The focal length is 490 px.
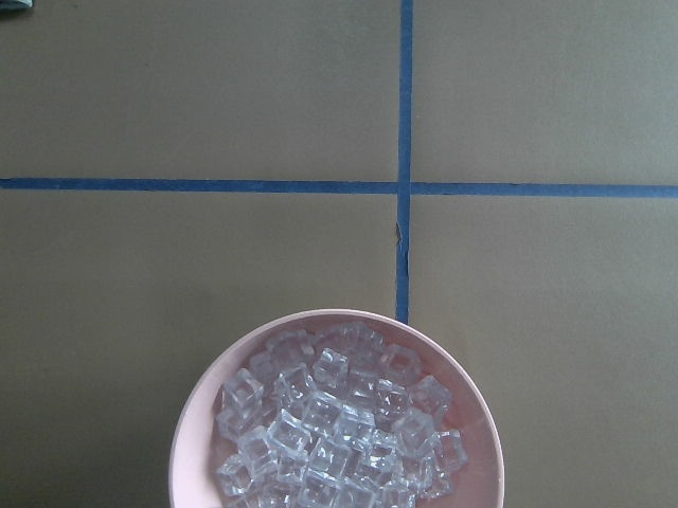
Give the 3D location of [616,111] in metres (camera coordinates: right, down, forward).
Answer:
(0.228, -0.117, 0.405)

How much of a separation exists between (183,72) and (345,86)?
0.139 meters

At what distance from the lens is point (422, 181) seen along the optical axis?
40.5 cm

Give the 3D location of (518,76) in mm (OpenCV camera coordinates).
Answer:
(149, -147, 409)

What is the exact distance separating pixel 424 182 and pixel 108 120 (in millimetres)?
272

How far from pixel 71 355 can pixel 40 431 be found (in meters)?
0.066

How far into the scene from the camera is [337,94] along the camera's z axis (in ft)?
1.350

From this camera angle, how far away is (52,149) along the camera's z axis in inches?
16.33

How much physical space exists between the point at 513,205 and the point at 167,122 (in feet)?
0.973

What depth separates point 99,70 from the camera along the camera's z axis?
0.419 meters

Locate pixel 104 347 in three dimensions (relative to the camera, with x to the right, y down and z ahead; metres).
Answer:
(-0.193, 0.078, 0.401)

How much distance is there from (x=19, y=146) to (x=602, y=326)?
50.7cm

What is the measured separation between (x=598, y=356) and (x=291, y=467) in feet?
0.833

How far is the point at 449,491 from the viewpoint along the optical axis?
1.127 feet

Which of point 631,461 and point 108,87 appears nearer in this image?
point 631,461

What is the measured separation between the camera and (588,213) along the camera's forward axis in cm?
39.9

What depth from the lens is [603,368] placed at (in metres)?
0.390

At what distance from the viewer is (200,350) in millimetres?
399

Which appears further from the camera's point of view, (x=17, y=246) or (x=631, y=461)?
(x=17, y=246)

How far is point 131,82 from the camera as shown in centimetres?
41.7
